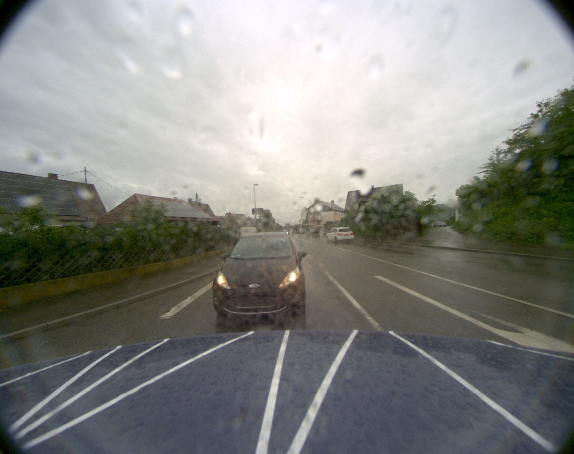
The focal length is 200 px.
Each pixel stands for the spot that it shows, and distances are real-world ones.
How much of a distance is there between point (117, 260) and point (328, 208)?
65.1 m

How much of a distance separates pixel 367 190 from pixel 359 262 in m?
34.8

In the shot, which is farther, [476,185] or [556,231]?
[476,185]

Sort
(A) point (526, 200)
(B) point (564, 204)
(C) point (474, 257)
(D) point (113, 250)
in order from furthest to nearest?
(A) point (526, 200)
(B) point (564, 204)
(C) point (474, 257)
(D) point (113, 250)

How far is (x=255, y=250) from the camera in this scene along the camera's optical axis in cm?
541

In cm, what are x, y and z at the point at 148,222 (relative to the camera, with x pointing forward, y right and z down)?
(1168, -812, -37)

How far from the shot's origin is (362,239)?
21.7m

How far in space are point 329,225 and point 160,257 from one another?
34.6 metres

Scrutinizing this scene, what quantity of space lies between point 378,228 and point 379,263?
1480cm

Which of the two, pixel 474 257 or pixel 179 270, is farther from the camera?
pixel 474 257

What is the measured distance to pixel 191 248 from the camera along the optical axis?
9581 millimetres

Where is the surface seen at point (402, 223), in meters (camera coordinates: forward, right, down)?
(20.70, 11.72, -0.60)

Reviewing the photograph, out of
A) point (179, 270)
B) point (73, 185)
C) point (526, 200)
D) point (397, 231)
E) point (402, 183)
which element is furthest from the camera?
point (402, 183)

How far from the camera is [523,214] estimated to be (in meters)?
12.8

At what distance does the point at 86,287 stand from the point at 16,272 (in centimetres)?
134

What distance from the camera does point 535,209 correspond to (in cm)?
1256

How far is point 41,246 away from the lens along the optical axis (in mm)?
4939

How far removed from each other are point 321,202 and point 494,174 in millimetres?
53122

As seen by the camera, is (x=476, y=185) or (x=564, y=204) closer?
(x=564, y=204)

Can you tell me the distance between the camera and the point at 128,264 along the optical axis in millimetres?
6661

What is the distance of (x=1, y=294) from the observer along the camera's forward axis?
4.54 meters

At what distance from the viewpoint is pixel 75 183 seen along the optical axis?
2419 centimetres

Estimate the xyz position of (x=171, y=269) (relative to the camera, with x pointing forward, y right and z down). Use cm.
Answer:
(796, -459, 158)
